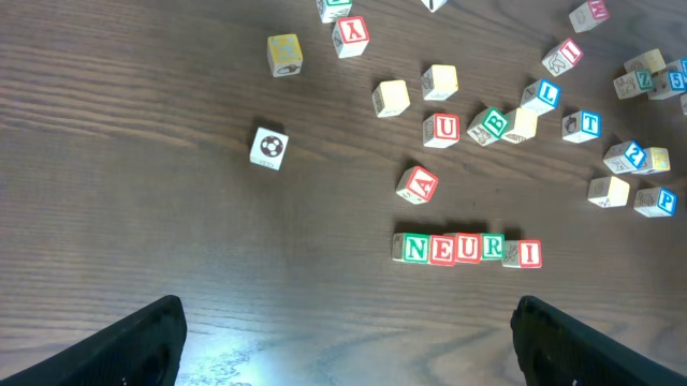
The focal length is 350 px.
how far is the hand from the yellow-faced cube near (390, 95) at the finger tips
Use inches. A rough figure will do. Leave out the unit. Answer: 12
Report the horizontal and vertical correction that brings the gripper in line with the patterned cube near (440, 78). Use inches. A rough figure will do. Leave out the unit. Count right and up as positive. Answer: (+4, +1)
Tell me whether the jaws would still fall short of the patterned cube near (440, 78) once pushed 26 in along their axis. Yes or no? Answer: no
